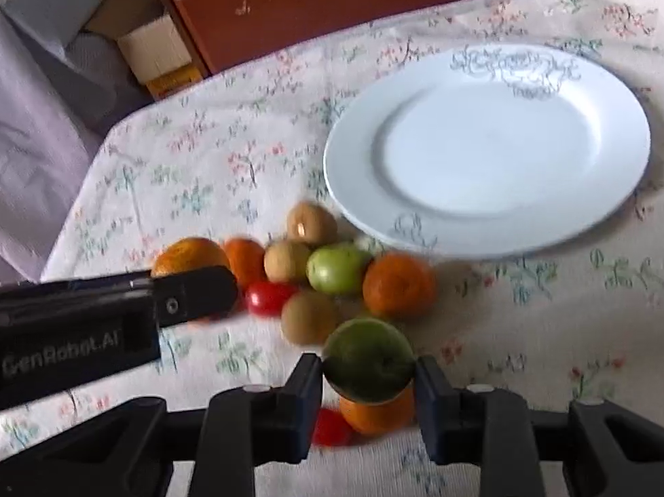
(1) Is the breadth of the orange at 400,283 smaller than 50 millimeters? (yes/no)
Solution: Yes.
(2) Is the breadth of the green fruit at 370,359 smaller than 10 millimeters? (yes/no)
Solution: No.
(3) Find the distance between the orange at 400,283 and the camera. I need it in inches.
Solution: The z-distance from the camera to the orange at 400,283 is 8.9 inches.
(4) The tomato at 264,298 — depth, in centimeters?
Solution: Measured from the camera, the tomato at 264,298 is 25.8 centimeters away.
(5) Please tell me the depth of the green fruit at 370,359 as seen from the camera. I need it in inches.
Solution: The depth of the green fruit at 370,359 is 5.3 inches.
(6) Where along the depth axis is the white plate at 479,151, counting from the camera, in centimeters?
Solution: The white plate at 479,151 sits 29.9 centimeters from the camera.
